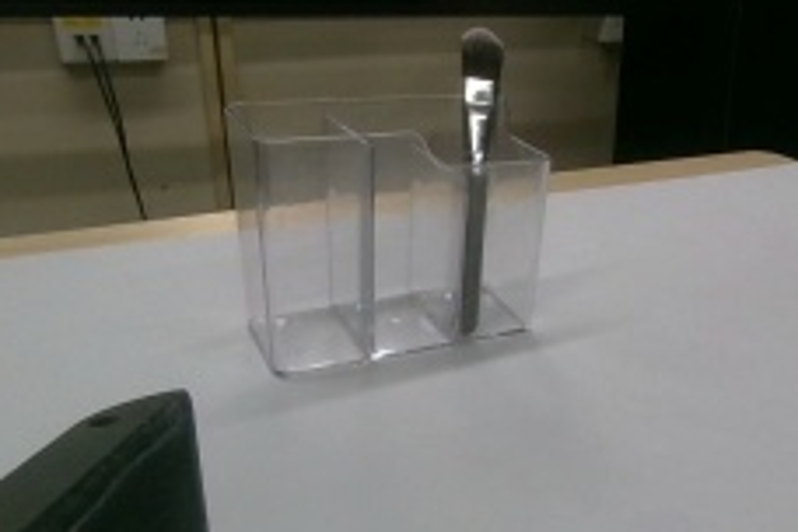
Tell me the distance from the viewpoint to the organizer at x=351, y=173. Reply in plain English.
11.4 inches, roughly.

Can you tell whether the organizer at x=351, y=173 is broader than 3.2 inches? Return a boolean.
True

